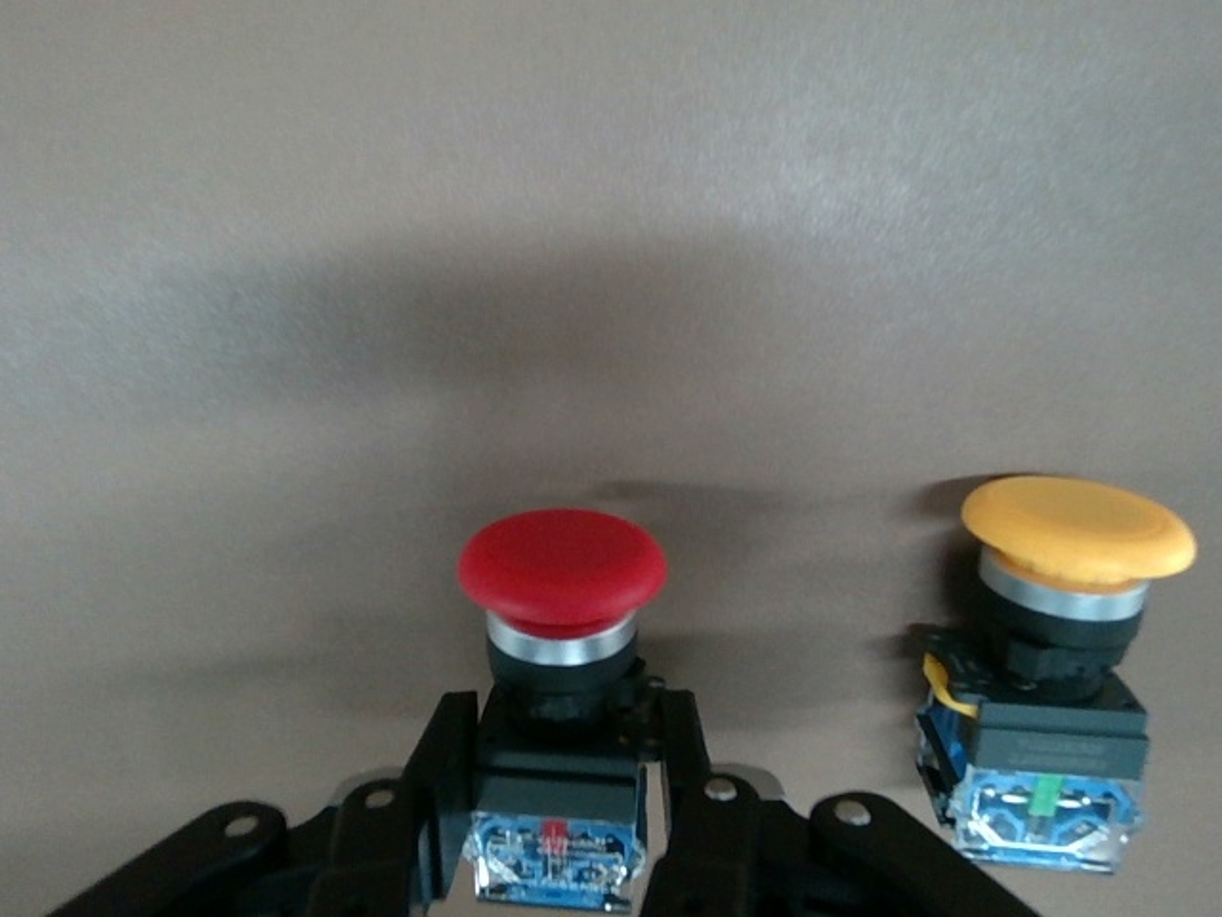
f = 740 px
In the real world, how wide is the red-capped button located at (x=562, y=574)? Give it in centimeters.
~3.9cm

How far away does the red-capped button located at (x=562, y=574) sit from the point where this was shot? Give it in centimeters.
~13.6cm

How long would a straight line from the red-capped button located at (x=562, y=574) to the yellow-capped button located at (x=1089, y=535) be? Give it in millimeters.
~98mm

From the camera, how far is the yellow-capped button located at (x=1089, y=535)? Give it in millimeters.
~136mm

